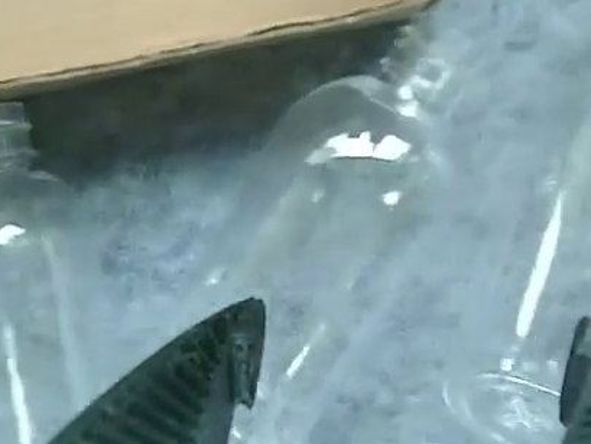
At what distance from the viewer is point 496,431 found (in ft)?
0.516

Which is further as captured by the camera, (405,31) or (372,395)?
(372,395)

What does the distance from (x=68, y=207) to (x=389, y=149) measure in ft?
0.252

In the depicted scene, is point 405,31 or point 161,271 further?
point 161,271

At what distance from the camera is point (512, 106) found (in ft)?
0.454

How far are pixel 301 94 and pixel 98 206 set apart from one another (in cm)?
5.5

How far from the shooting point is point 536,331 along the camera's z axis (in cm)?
15.0

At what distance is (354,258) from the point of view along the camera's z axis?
15.1 centimetres

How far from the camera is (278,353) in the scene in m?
0.159

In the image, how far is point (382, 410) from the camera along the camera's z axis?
159mm

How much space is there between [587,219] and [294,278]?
6.7 cm

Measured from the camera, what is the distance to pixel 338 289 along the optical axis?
0.153 metres

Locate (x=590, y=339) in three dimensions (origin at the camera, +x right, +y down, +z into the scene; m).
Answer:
(0.051, 0.020, 0.112)

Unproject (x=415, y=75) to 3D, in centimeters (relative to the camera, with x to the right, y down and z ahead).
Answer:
(2.6, -3.2, 13.9)

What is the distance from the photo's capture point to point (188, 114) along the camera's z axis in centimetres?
14.8

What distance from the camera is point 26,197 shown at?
157 millimetres

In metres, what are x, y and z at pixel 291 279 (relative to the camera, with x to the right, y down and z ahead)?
(-0.001, 0.014, 0.154)

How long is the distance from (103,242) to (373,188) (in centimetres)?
6.6

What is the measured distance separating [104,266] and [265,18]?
0.070 metres

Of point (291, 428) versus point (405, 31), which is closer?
point (405, 31)
